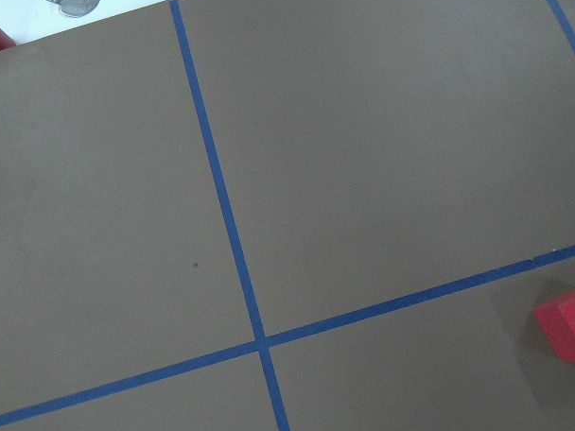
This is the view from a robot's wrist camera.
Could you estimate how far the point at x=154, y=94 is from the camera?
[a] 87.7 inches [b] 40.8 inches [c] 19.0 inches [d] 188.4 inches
[c]
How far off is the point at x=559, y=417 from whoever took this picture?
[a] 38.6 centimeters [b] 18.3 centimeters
[a]
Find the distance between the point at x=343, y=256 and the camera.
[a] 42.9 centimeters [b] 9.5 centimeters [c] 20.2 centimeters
[a]
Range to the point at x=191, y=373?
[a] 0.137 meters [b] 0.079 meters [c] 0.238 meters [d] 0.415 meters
[d]
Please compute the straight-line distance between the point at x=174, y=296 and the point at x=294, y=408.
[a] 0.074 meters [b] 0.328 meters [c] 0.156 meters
[c]
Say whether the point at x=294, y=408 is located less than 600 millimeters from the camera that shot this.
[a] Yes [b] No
[a]
